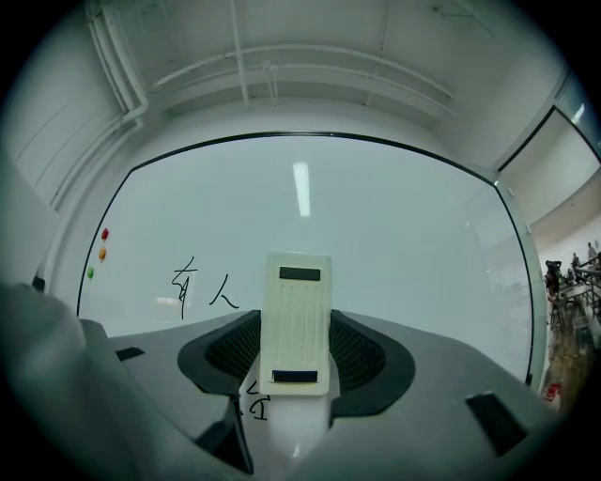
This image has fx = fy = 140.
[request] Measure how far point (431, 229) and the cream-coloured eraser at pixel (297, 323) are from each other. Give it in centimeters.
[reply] About 19.7 cm.
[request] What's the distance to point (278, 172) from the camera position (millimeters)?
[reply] About 192 mm.
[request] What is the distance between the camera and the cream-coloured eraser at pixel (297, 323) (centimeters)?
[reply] About 9.0 cm.
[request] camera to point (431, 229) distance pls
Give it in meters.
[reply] About 0.146 m.
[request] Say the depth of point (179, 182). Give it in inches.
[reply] About 8.0 in.
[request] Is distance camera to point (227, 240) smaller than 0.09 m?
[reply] No.
